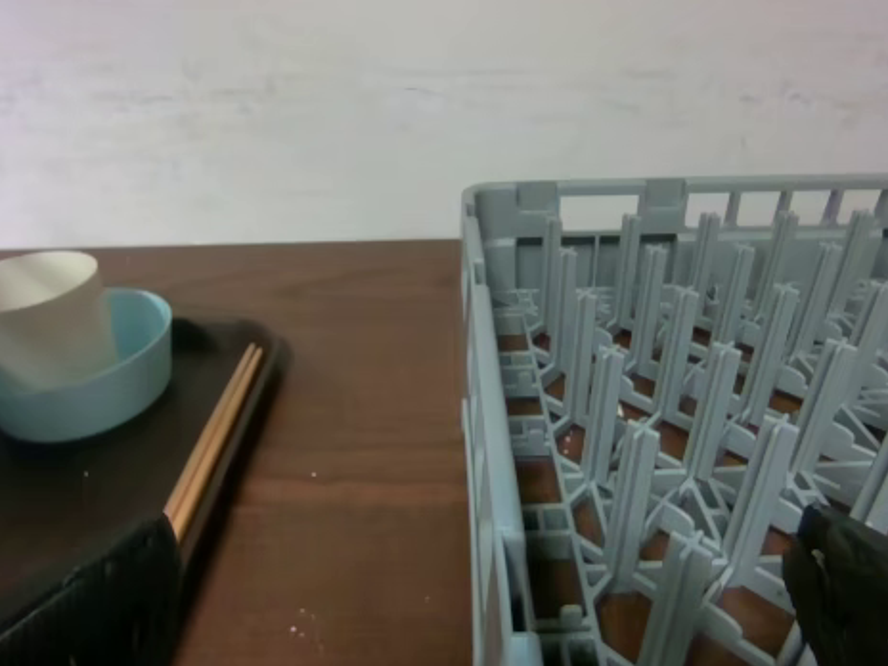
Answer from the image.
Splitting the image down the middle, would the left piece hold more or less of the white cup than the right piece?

more

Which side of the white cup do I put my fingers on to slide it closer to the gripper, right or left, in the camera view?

left

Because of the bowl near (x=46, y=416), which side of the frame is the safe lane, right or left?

right

